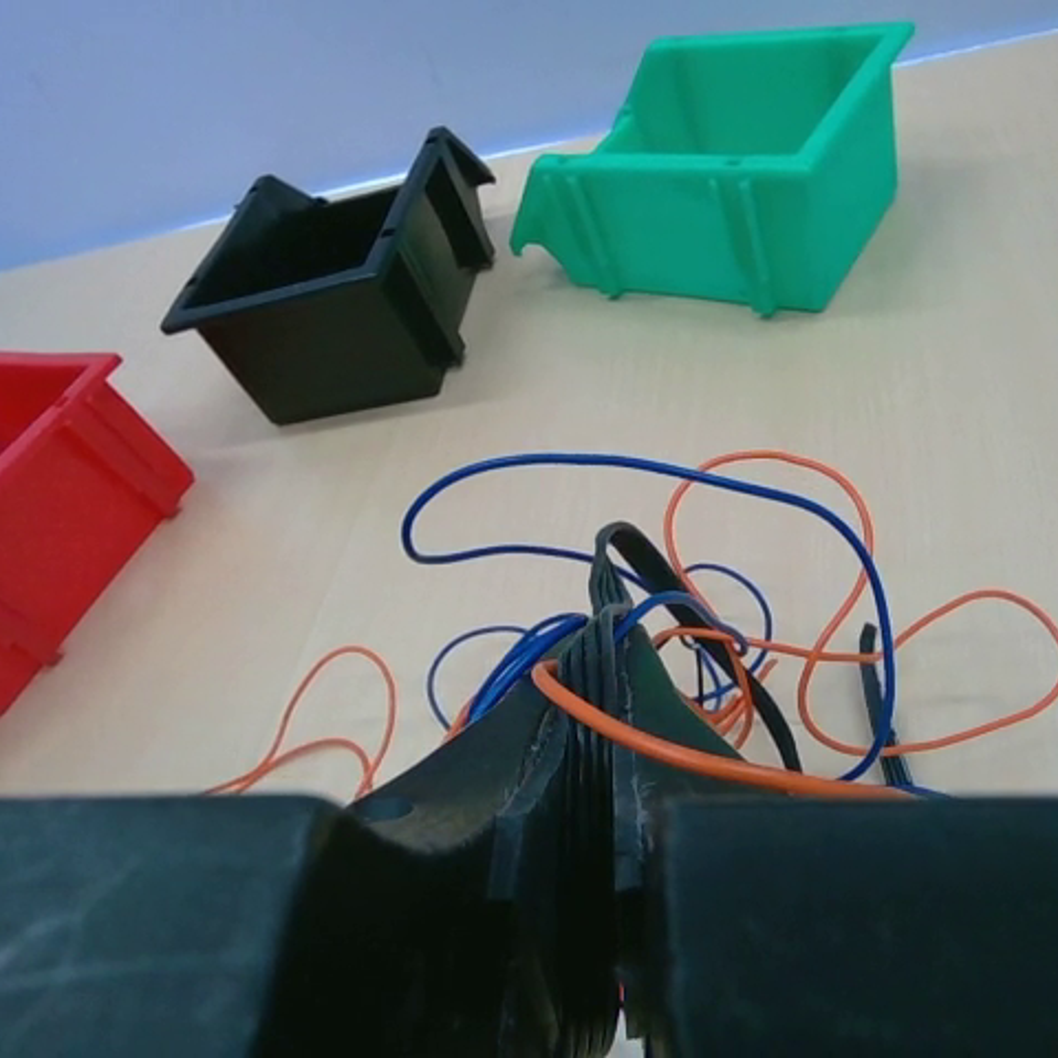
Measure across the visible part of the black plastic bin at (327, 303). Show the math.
Real size ≈ 17.9 cm
Opposite edges: (258, 401), (460, 139)
Size in the image = √((460 - 258)² + (401 - 139)²) = 331 px
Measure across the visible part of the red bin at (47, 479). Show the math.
Real size ≈ 14.4 cm
Opposite edges: (58, 355), (58, 657)
Size in the image = 657 - 355 = 302 px
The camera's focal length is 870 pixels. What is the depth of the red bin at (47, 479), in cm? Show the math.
Distance from the camera = focal length · real size / size in the image = 870 · 14.4 / 302 = 41.5 cm
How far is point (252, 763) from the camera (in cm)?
32.6
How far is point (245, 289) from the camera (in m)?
0.46
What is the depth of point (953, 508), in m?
0.31
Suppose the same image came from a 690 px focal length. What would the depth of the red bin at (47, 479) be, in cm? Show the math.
Distance from the camera = focal length · real size / size in the image = 690 · 14.4 / 302 = 32.9 cm
